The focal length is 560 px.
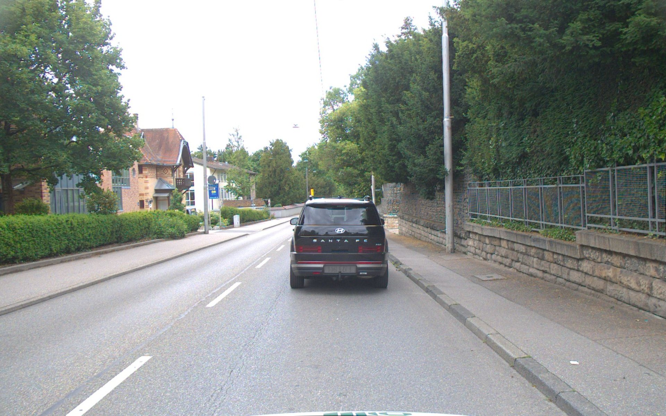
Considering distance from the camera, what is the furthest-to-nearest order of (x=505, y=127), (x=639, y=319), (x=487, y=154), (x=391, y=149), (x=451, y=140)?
(x=391, y=149) → (x=451, y=140) → (x=487, y=154) → (x=505, y=127) → (x=639, y=319)

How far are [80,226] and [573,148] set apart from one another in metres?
16.9

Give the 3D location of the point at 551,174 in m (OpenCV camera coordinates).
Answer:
(3.99, -0.54, 10.47)

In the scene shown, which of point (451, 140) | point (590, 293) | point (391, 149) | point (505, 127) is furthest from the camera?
point (391, 149)

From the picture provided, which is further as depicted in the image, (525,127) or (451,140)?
(451,140)

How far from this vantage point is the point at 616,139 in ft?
24.4

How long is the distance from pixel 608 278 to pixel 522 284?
212 centimetres

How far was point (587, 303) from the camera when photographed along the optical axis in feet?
25.6

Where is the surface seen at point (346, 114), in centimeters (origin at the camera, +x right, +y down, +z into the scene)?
(75, -801, 5209)

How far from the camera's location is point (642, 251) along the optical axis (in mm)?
6819

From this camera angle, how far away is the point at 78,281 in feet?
44.4

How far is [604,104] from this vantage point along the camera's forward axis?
7.84 metres

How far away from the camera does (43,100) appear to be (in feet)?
66.4

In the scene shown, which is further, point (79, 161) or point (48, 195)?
point (48, 195)

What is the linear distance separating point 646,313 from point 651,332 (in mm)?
1004

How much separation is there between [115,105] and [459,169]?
1491 centimetres

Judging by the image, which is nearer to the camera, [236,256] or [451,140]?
[451,140]

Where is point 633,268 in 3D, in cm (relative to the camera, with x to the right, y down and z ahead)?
(381, 78, 724)

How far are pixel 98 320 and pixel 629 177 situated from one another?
25.5 ft

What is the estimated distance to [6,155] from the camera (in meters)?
19.9

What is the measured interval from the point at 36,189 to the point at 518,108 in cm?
2034

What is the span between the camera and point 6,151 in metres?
20.3

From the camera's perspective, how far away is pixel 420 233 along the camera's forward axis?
23.7 m
